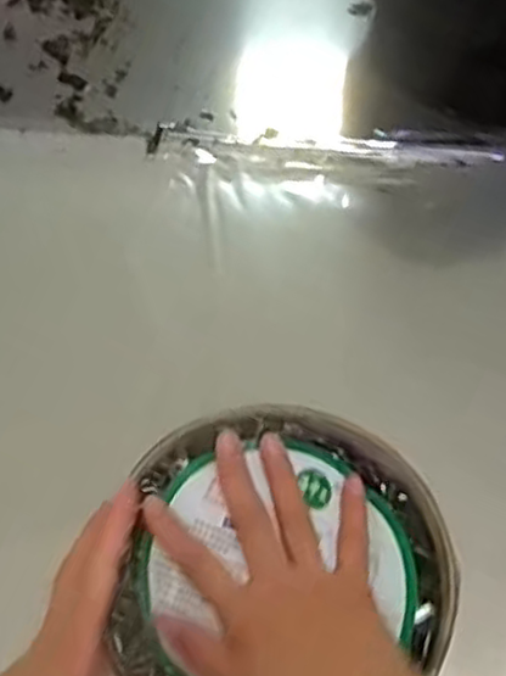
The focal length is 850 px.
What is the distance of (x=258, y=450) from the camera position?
0.472 meters

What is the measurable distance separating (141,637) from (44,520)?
126mm

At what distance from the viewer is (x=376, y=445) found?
0.479 metres

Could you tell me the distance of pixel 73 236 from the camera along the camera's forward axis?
57.5 centimetres

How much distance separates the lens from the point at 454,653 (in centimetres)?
48.0

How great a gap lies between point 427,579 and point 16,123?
46.8cm

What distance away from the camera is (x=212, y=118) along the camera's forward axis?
69.5 cm

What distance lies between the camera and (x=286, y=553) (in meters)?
0.444

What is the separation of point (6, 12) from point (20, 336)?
351mm

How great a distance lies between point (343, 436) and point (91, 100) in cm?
37.9

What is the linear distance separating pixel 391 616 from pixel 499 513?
0.115m

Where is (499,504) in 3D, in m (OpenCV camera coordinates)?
(0.151, 0.102, 0.514)

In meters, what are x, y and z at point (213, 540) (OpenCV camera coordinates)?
(-0.021, 0.108, 0.447)

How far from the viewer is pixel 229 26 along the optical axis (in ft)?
2.459

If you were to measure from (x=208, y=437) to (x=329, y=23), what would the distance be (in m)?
0.459

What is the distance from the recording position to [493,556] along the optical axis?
50.1 cm

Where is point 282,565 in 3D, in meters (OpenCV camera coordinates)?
(0.016, 0.120, 0.442)

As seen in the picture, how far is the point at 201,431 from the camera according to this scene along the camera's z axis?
471 millimetres
